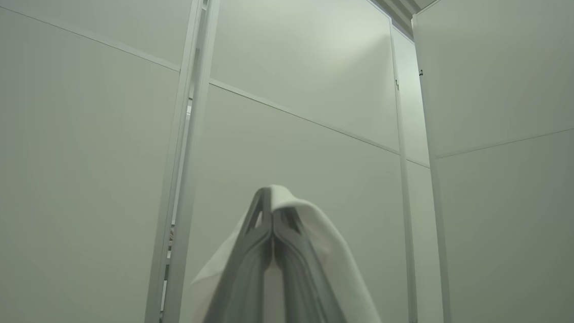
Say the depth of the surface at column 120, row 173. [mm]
495
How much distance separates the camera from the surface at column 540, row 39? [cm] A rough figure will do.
72
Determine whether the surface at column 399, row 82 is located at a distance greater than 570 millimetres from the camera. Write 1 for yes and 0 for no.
1
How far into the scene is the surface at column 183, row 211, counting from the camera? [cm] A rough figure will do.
56
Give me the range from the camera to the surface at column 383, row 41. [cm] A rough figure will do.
113
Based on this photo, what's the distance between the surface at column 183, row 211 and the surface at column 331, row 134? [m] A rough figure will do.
0.52
